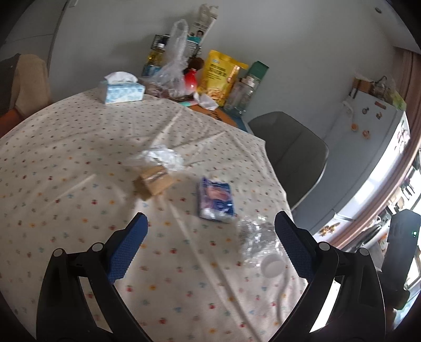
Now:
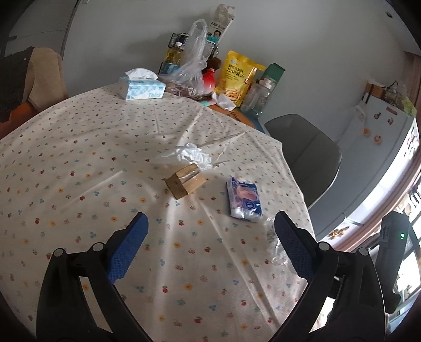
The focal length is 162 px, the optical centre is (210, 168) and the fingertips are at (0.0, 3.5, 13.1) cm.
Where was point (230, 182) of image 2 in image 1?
[201, 182]
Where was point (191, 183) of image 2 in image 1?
[157, 184]
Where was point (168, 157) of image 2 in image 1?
[139, 160]
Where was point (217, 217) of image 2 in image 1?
[186, 218]
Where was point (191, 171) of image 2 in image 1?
[156, 173]
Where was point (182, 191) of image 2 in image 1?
[148, 193]
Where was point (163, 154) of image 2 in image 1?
[133, 156]
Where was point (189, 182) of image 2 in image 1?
[155, 183]
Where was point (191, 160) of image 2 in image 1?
[160, 162]
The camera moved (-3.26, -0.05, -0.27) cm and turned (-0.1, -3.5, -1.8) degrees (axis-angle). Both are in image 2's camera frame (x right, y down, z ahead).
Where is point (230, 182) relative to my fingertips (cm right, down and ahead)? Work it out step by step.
In image 1: (201, 182)
Lens distortion: small
Without the rotation = (201, 182) rotated by (0.1, 3.5, 1.8) degrees = (210, 182)
Shift in x = 210 - 230 = -20 px
Pixels from centre = 210 - 210 = 0 px
Depth = (focal length * move right - pixels from centre * move ahead) / shift = (162 * (-3.26) - 0 * (-0.27)) / (-20) = (-528.12 - 0) / (-20) = -528.12 / (-20) = 26.4 cm
Right of the camera: about 3.4 cm
Down from the camera: about 2.2 cm
Offset = (right, down, depth) - fingertips = (3.4, 2.2, 26.4) - (0.0, 3.5, 13.1) = (3.4, -1.3, 13.3) cm
Would the fingertips close on that exact spot? no
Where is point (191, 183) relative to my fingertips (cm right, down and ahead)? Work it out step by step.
In image 1: (157, 184)
Lens distortion: too large to triangulate
Depth: about 20.7 cm
Right of the camera = (x - centre x) * depth / focal length = (191 - 210) * 20.7 / 162 = -2.4 cm
Down from the camera = (y - centre y) * depth / focal length = (183 - 168) * 20.7 / 162 = 1.9 cm
Offset = (right, down, depth) - fingertips = (-2.4, 1.9, 20.7) - (0.0, 3.5, 13.1) = (-2.4, -1.6, 7.6) cm
Would the fingertips close on that exact spot? no
